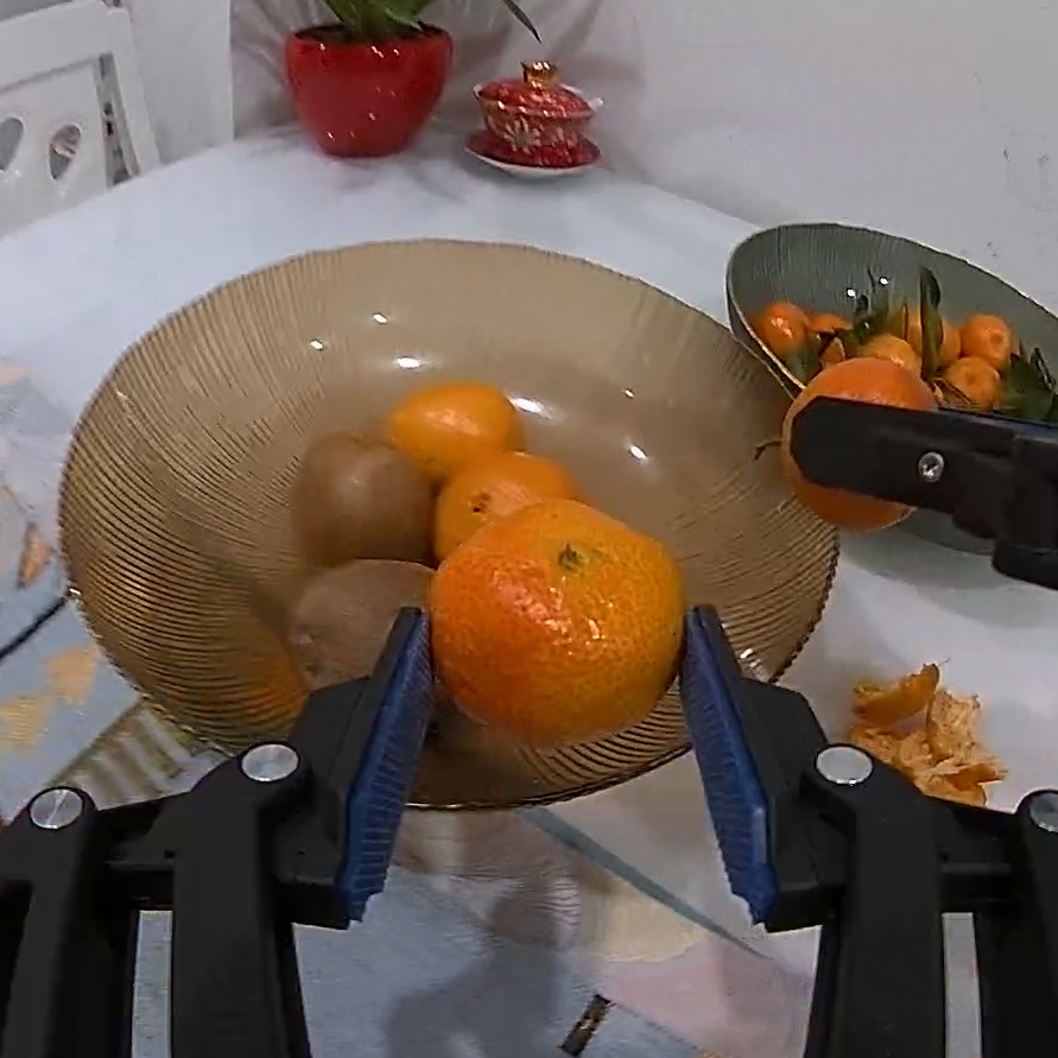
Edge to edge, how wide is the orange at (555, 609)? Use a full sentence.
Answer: The true width of the orange at (555, 609) is 4.1 cm.
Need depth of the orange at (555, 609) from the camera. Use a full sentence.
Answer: The orange at (555, 609) lies at roughly 11.0 cm from the camera.
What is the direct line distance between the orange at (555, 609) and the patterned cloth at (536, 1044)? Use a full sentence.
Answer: Taking depth into account, the orange at (555, 609) and the patterned cloth at (536, 1044) are 13.8 cm apart.
